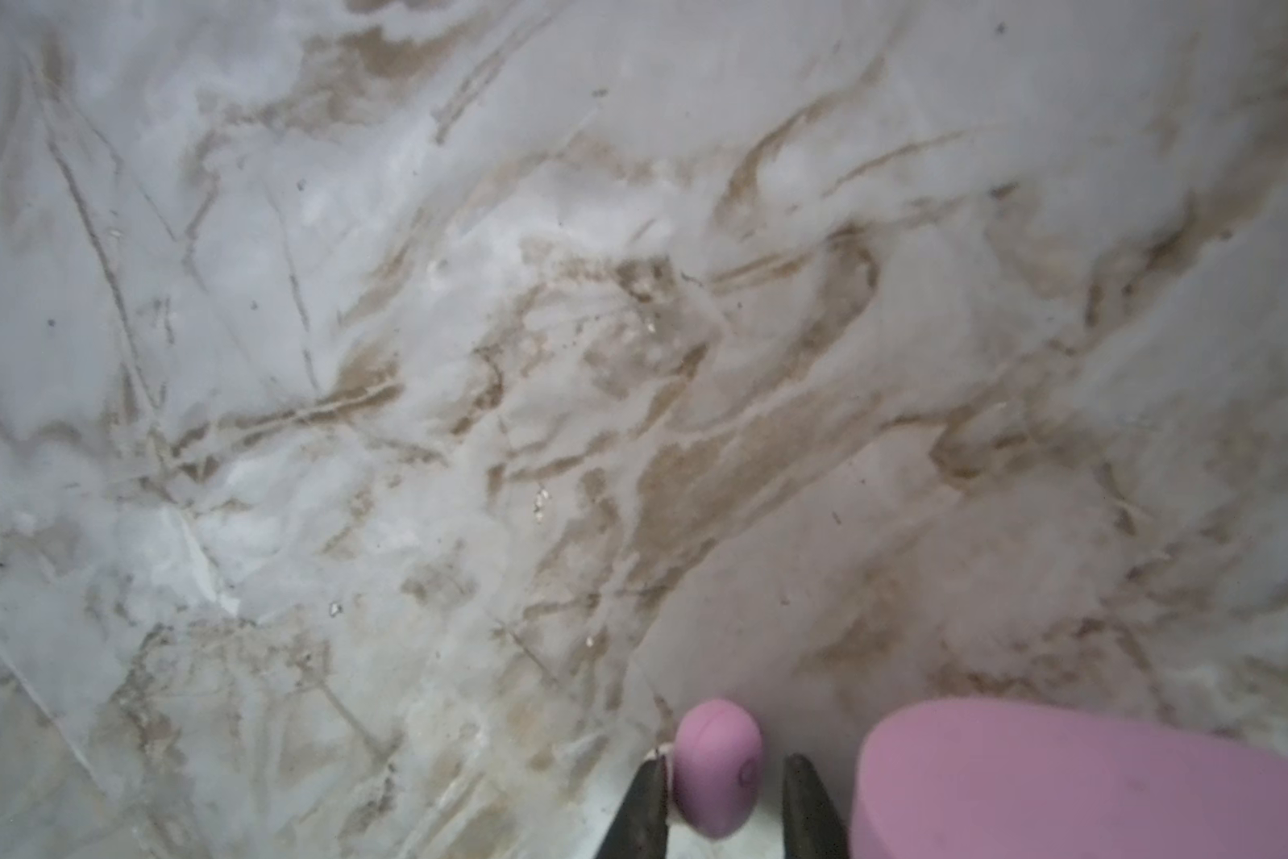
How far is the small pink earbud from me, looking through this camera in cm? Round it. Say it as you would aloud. Nine centimetres
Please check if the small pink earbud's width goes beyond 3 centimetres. No
